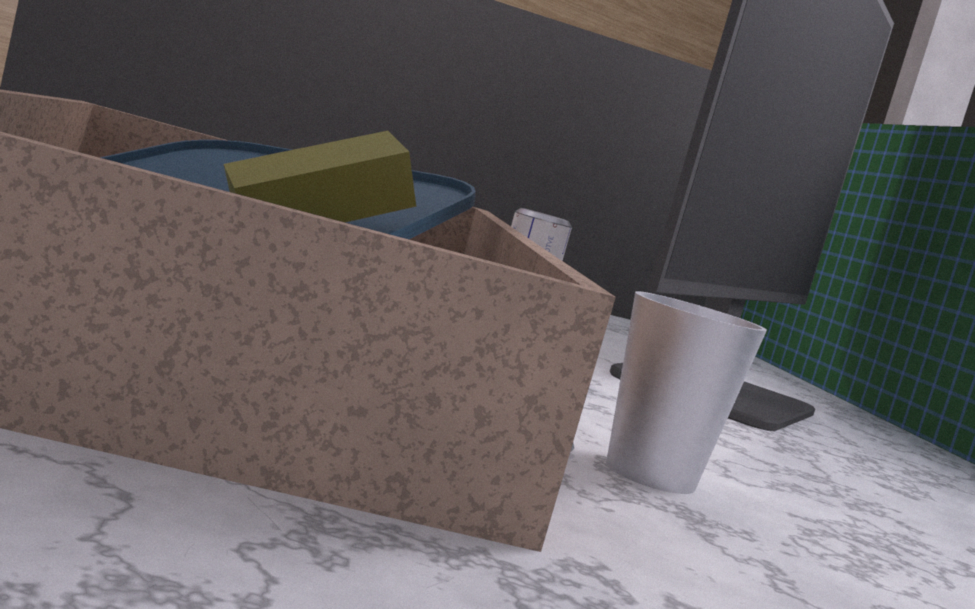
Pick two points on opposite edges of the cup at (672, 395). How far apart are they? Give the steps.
Real size ≈ 6.9 cm
Edge pixels: (620, 381), (730, 412)
Apparent size = √((730 − 620)² + (412 − 381)²) = 114 px
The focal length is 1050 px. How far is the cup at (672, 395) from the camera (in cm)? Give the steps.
Depth = focal length × real size ÷ apparent size = 1050 × 6.9 ÷ 114 = 63.6 cm
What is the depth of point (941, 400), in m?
1.158
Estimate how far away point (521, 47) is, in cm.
147.3
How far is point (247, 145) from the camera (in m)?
0.928
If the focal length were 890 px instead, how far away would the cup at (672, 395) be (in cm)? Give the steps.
Depth = focal length × real size ÷ apparent size = 890 × 6.9 ÷ 114 = 53.9 cm
